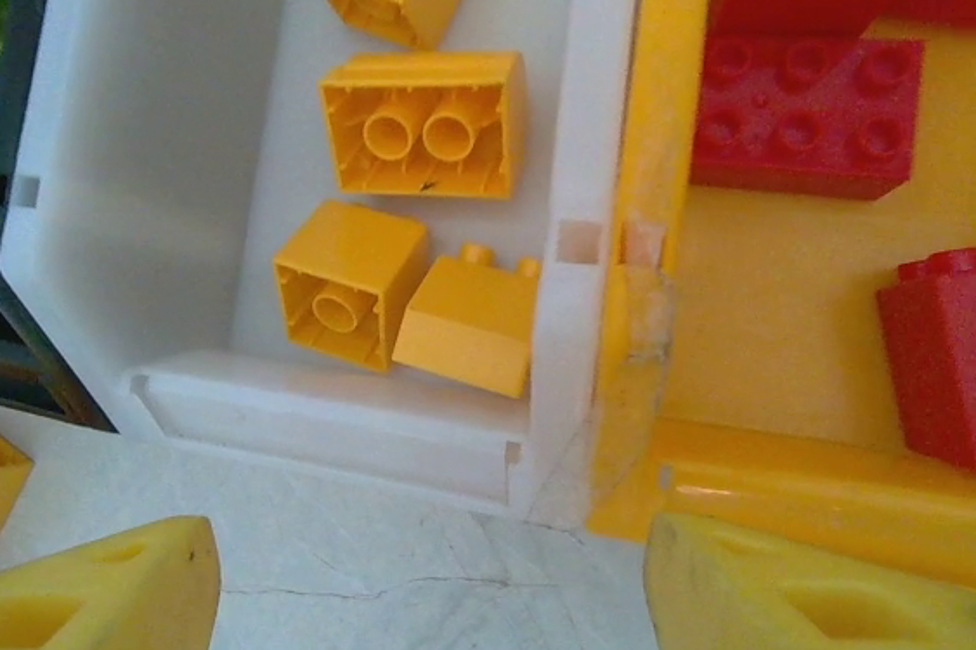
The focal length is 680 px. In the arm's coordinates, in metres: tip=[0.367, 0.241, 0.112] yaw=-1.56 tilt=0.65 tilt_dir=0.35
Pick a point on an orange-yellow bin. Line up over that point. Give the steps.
Orange-yellow bin: at (774, 361)
Spot straight below the gripper: (493, 493)
Error right in the image ≈ 0.065 m
Error up in the image ≈ 0.027 m
Image right, in the arm's axes = (cos(yaw), sin(yaw)) = (cos(-1.56), sin(-1.56)) = (0.011, -1.000)
Image up, in the arm's axes = (-sin(yaw), cos(yaw)) = (1.000, 0.011)
Move = error right × image right + error up × image up = 0.065 × (0.011, -1.000) + 0.027 × (1.000, 0.011) = (0.028, -0.065) m
Goal = tip + move = (0.367, 0.241) + (0.028, -0.065) = (0.395, 0.176) m
Distance to move = √(0.028² + (-0.065)²) = 0.071 m
Lined up to begin with (within 0.02 m)? 0.071 ≥ 0.02, so no
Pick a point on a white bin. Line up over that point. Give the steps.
White bin: at (165, 101)
Spot straight below the gripper: (493, 493)
Error right in the image ≈ -0.079 m
Error up in the image ≈ 0.096 m
Image right, in the arm's axes = (cos(yaw), sin(yaw)) = (cos(-1.56), sin(-1.56)) = (0.011, -1.000)
Image up, in the arm's axes = (-sin(yaw), cos(yaw)) = (1.000, 0.011)
Move = error right × image right + error up × image up = -0.079 × (0.011, -1.000) + 0.096 × (1.000, 0.011) = (0.095, 0.080) m
Goal = tip + move = (0.367, 0.241) + (0.095, 0.080) = (0.462, 0.321) m
Distance to move = √(0.095² + 0.080²) = 0.124 m
Lined up to begin with (within 0.02 m)? 0.124 ≥ 0.02, so no
